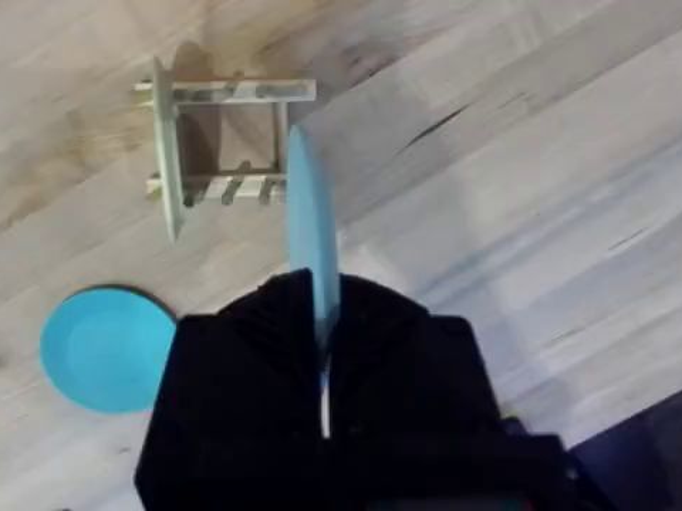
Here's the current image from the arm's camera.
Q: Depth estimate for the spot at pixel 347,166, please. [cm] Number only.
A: 40.5
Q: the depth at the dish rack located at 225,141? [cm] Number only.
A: 38.6
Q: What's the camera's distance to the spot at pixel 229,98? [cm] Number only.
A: 36.3
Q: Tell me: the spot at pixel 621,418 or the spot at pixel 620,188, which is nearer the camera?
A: spot at pixel 620,188
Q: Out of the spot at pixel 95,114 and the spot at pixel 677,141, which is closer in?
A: spot at pixel 95,114
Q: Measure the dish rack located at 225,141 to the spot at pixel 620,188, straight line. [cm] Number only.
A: 32.3
